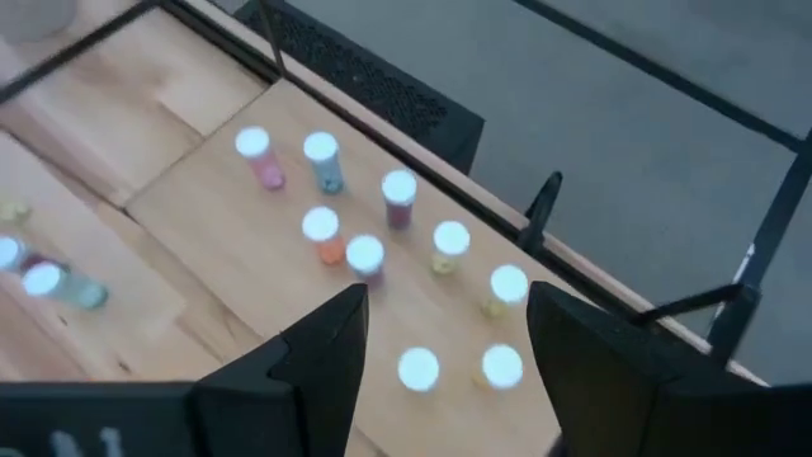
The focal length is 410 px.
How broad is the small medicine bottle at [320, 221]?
That'd be about 0.023m.
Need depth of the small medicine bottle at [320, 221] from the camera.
Maybe 0.300m.
